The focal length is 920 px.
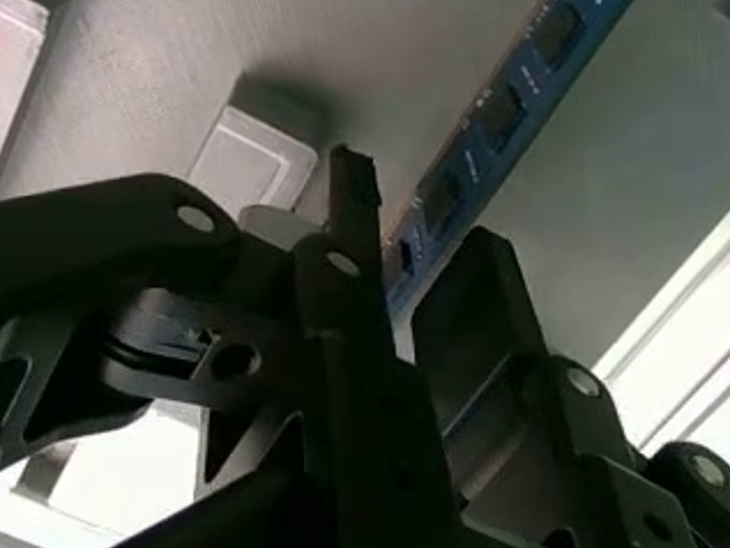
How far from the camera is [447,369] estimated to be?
0.450 feet

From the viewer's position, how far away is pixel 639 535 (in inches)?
3.62

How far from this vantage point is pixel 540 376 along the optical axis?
0.405ft

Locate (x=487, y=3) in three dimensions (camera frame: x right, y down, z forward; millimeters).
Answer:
(20, -44, 150)

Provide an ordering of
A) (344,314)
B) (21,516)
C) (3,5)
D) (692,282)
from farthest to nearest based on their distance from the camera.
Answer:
1. (21,516)
2. (692,282)
3. (3,5)
4. (344,314)

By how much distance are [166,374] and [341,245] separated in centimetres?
3.1

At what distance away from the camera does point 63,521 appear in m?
0.219

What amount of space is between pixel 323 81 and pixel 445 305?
0.044 meters

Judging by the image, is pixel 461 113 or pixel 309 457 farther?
pixel 461 113

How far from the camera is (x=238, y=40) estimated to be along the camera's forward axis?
153 millimetres

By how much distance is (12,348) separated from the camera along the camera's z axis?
88mm

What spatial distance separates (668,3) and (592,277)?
0.052 metres

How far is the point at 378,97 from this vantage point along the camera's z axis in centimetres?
15.8

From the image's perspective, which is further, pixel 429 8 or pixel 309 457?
pixel 429 8

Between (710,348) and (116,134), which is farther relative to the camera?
(710,348)

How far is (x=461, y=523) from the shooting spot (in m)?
0.084

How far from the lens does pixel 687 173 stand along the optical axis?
0.545 feet

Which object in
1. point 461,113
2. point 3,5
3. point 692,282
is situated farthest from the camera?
point 692,282

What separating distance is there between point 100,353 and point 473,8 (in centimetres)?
8.4

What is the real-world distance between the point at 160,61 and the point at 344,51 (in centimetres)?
3.1

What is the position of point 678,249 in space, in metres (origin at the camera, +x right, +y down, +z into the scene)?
(0.059, -0.005, 0.174)

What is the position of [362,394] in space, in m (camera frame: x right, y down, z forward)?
(0.000, 0.012, 0.093)

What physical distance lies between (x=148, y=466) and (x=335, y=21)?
114 mm
